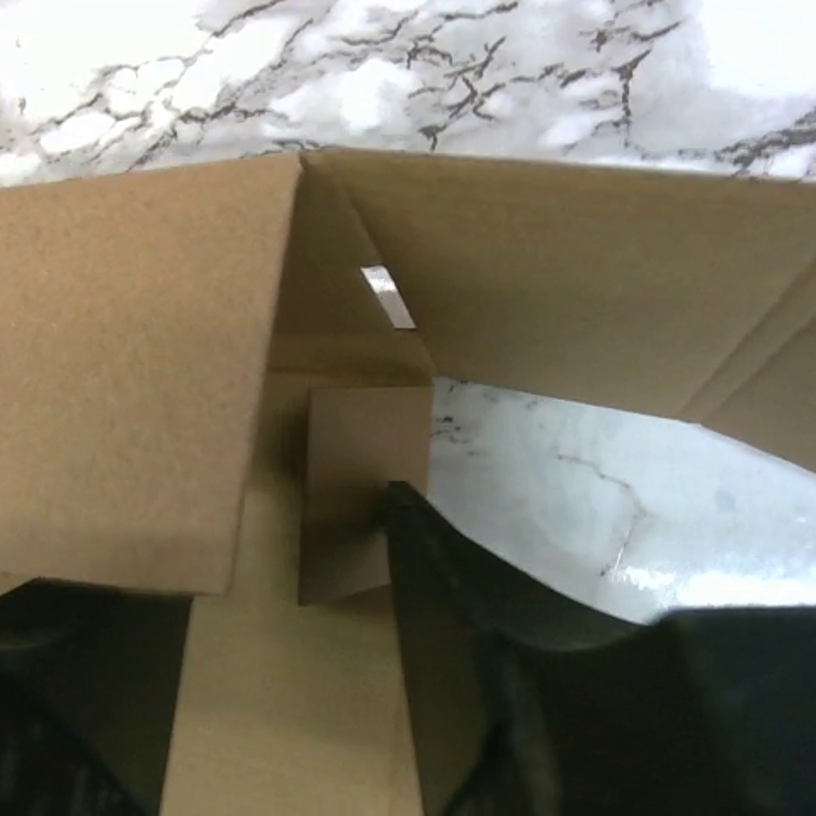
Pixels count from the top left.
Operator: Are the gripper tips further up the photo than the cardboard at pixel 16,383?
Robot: no
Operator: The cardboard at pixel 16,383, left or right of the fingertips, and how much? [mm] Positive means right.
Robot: -32
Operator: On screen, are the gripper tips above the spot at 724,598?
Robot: yes
